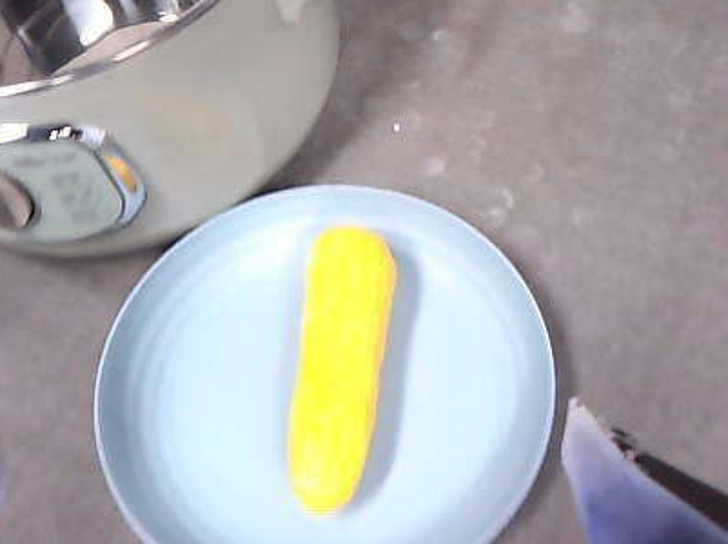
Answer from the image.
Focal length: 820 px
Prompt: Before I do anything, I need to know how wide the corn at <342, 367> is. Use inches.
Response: Approximately 1.4 in.

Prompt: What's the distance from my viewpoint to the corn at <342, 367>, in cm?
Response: Approximately 33.8 cm.

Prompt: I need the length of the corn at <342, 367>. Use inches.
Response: Approximately 5.0 in.

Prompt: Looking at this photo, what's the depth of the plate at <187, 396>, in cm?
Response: Approximately 38.2 cm.

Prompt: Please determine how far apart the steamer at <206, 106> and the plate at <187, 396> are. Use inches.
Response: Approximately 5.2 in.

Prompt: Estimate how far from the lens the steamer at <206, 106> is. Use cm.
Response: Approximately 35.4 cm.

